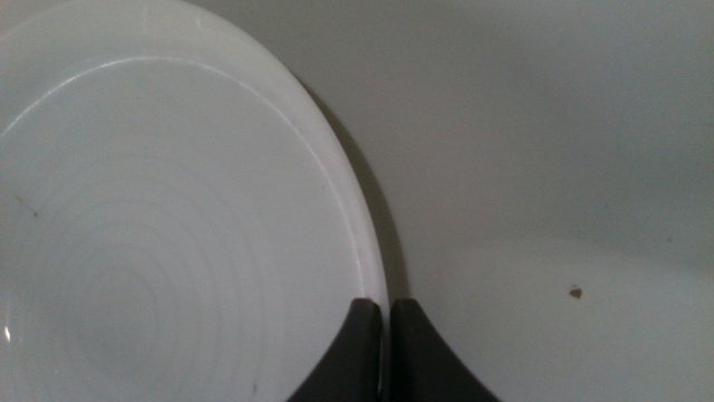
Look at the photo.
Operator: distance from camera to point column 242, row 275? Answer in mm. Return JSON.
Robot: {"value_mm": 156}
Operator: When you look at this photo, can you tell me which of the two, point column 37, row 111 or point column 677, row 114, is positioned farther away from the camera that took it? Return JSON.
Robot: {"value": "point column 37, row 111"}
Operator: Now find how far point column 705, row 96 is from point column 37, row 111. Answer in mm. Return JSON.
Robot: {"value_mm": 216}
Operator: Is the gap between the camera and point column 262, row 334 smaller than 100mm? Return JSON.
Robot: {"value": false}
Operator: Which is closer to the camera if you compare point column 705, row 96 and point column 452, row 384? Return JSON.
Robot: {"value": "point column 452, row 384"}
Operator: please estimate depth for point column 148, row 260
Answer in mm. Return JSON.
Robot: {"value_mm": 166}
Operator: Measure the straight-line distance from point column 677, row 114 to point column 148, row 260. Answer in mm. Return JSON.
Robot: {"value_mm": 164}
